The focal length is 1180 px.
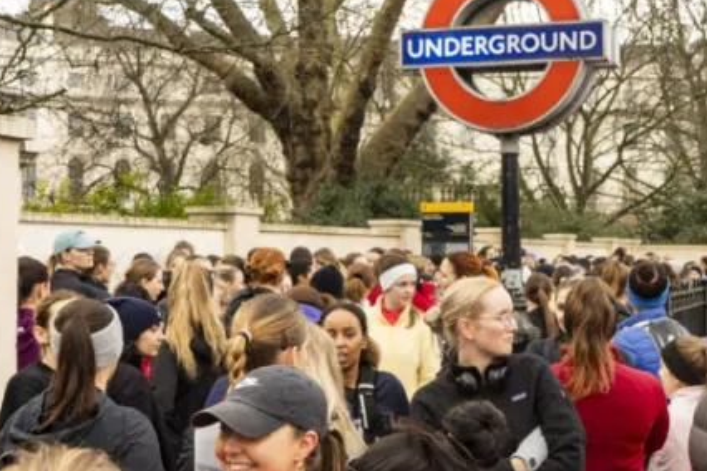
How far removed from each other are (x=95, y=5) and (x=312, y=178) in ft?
19.5

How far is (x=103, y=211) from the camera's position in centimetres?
1738

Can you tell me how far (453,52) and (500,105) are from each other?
1.28 feet

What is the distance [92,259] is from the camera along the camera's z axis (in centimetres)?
857

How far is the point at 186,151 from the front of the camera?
4160cm

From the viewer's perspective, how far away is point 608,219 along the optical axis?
33940 millimetres

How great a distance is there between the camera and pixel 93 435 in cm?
390

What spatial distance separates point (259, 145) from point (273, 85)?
28.8 meters

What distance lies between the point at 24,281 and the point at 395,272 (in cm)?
203

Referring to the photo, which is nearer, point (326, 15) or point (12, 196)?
point (12, 196)

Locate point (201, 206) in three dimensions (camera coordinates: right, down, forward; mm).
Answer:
(-2246, -437, 18341)

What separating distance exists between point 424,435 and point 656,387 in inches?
105

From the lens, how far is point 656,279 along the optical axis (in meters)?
6.19

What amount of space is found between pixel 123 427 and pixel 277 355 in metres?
0.54

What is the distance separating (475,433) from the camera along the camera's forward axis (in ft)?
8.69

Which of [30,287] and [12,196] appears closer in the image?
[12,196]

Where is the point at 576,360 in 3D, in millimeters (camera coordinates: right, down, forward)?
(864, 487, 4521)

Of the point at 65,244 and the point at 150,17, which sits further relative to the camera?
the point at 150,17

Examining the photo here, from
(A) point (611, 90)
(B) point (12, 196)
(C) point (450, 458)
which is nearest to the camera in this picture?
(C) point (450, 458)

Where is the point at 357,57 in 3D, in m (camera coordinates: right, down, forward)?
(0.10, -3.42, 22.91)

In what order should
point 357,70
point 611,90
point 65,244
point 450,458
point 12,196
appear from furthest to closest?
point 611,90
point 357,70
point 65,244
point 12,196
point 450,458

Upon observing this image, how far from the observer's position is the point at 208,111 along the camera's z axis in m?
45.9

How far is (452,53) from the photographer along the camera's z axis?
5.59 metres
